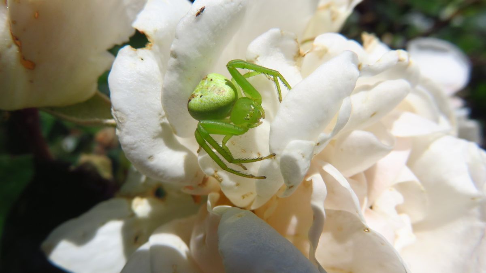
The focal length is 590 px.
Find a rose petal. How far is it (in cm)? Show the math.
Position in the image: (147, 121)
Edge pixels: (120, 51), (173, 183)
Span in pixels = sqrt((173 - 120)**2 + (183 - 51)**2) = 142 px
Real span ~ 1.2 cm
Distance = focal length * real span / span in pixels = 590 * 1.2 / 142 = 5.0 cm
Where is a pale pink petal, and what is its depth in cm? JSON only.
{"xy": [355, 246], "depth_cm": 5.1}
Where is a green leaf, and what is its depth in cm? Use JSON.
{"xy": [86, 111], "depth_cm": 5.8}
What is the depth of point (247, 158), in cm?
5.2
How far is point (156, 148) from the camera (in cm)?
5.0
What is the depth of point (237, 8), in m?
0.049
